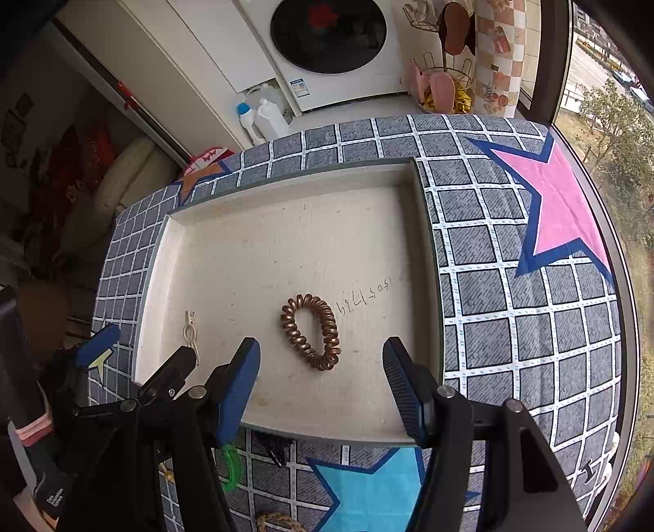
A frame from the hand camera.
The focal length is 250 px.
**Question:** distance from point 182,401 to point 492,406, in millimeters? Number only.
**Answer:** 107

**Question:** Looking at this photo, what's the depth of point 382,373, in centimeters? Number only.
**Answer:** 16.4

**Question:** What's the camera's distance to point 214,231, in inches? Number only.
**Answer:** 10.5

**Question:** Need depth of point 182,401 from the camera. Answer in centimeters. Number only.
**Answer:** 6.8

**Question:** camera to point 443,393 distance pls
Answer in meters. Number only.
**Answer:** 0.071

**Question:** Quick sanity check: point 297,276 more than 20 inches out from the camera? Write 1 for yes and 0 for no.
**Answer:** 0

